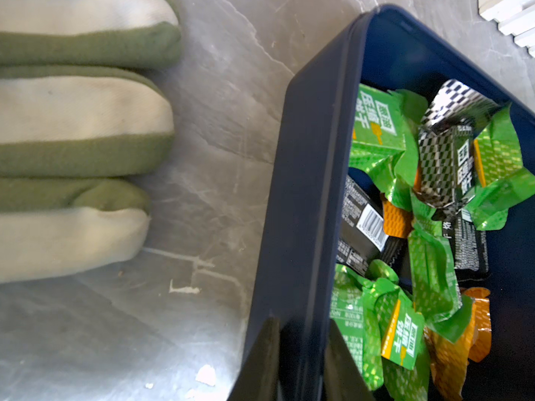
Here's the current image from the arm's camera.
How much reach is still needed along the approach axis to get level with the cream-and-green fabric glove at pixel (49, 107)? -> Around 1.1 inches to go.
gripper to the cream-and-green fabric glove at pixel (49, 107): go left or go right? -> The cream-and-green fabric glove at pixel (49, 107)? left.
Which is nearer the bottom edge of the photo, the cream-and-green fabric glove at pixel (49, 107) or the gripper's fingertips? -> The gripper's fingertips are nearer the bottom of the photo than the cream-and-green fabric glove at pixel (49, 107).
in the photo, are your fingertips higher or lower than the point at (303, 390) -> In the photo, the fingertips appear higher than the point at (303, 390).
